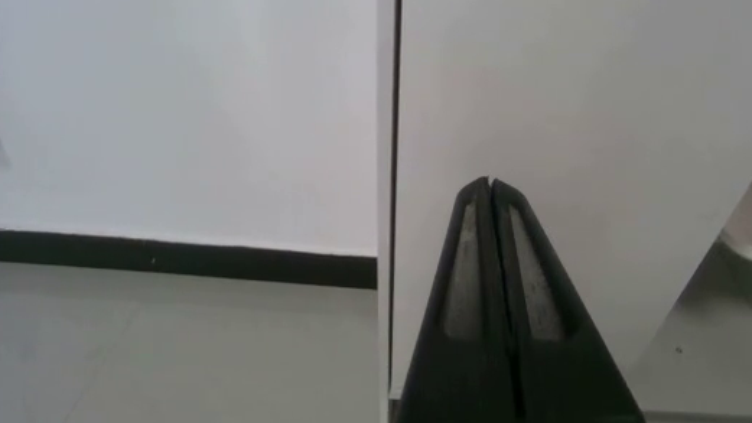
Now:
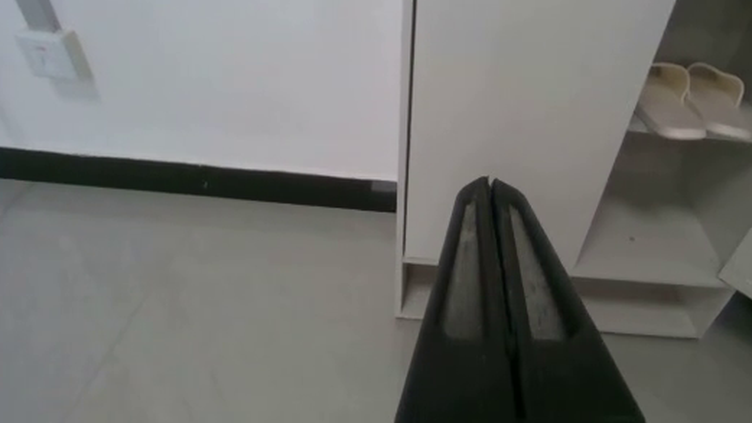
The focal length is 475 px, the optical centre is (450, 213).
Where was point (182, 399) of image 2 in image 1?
out of view
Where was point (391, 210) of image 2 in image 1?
[378, 289]
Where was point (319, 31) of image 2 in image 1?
[279, 87]
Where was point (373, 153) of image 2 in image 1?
[350, 226]
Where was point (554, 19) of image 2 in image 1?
[606, 129]
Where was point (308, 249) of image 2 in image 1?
[273, 345]
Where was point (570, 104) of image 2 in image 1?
[621, 235]
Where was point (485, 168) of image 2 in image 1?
hidden
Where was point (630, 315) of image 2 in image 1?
out of view
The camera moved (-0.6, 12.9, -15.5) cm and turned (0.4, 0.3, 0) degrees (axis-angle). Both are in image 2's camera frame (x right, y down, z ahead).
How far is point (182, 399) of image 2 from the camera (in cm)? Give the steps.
Same point in image 1: out of view, so can't triangulate
Depth ≈ 61.8 cm
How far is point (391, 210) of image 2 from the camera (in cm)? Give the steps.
Same point in image 1: (378, 289)
Lens distortion: small
With the camera's turn undone = (378, 289) rotated by (-0.4, -0.3, 0) degrees = (375, 292)
Parallax in y = 292 − 210 = 82 px
Pixels from centre = 292 − 213 = 79 px
Depth = (focal length × move down − pixels from centre × move ahead) ÷ parallax = (475 × 12.9 − 79 × (-15.5)) ÷ 82 = (6127.5 − (-1224.5)) ÷ 82 = 7352 ÷ 82 = 89.7 cm
